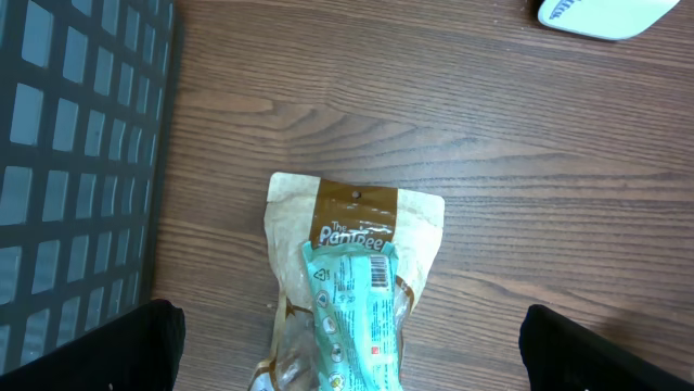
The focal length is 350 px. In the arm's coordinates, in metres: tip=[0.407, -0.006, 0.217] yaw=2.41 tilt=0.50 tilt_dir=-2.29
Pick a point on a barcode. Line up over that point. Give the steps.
Barcode: at (380, 260)
Spot straight below the gripper: (348, 249)
Offset right in the picture ≈ 0.024 m
Offset up in the picture ≈ -0.009 m
Picture right, in the arm's axes = (cos(yaw), sin(yaw)) = (cos(2.41), sin(2.41)) = (-0.744, 0.668)
Picture up, in the arm's axes = (-sin(yaw), cos(yaw)) = (-0.668, -0.744)
Move = offset right × picture right + offset up × picture up = 0.024 × (-0.744, 0.668) + (-0.009) × (-0.668, -0.744) = (-0.012, 0.023) m
New position = tip + move = (0.407, -0.006) + (-0.012, 0.023) = (0.395, 0.017) m
Length of the move = √((-0.012)² + 0.023²) = 0.026 m
Already lined up (within 0.02 m)? 0.026 ≥ 0.02, so no
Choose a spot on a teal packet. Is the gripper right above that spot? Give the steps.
Teal packet: at (350, 269)
Spot straight below the gripper: (348, 249)
Offset right in the picture ≈ 0.002 m
Offset up in the picture ≈ -0.016 m
Picture right, in the arm's axes = (cos(yaw), sin(yaw)) = (cos(2.41), sin(2.41)) = (-0.744, 0.668)
Picture up, in the arm's axes = (-sin(yaw), cos(yaw)) = (-0.668, -0.744)
Move = offset right × picture right + offset up × picture up = 0.002 × (-0.744, 0.668) + (-0.016) × (-0.668, -0.744) = (0.009, 0.013) m
New position = tip + move = (0.407, -0.006) + (0.009, 0.013) = (0.416, 0.007) m
Length of the move = √(0.009² + 0.013²) = 0.016 m
Lined up (within 0.02 m)? 0.016 < 0.02, so yes
